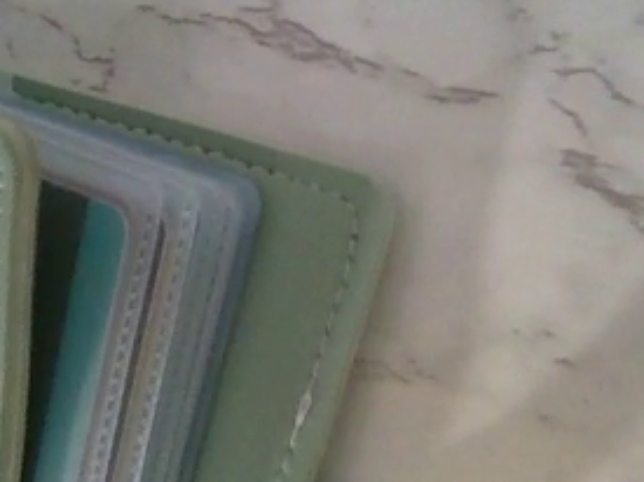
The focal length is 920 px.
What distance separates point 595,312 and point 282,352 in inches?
1.35

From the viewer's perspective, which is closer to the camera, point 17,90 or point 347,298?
point 347,298

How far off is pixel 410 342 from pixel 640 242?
0.027m

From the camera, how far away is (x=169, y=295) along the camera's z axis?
9.8cm

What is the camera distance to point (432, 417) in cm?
10.9

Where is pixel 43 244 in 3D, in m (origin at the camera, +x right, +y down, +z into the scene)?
(-0.031, 0.000, 0.101)

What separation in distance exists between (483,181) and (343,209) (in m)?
0.016

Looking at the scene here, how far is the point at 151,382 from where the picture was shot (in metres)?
0.101

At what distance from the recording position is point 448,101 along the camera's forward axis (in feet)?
0.348

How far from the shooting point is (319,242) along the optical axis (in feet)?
0.346

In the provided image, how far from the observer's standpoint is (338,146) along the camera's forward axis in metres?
0.111

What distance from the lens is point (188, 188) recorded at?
9.8cm

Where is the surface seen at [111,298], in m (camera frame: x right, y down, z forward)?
(-0.023, 0.006, 0.099)

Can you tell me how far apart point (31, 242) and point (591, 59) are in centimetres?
6.2

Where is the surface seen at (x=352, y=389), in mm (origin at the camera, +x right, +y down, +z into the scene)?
(4, 18, 112)

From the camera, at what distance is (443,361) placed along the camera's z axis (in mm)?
108

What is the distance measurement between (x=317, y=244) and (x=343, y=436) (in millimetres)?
25

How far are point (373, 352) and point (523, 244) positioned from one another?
0.022 metres

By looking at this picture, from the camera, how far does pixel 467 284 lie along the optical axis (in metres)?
0.106

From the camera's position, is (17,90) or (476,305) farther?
(17,90)
